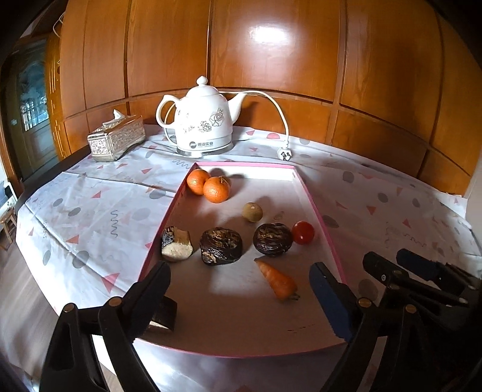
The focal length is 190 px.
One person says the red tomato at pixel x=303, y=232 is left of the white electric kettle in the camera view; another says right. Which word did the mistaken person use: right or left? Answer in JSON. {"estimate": "left"}
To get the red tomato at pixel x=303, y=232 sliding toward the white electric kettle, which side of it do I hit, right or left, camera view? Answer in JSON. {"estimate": "right"}
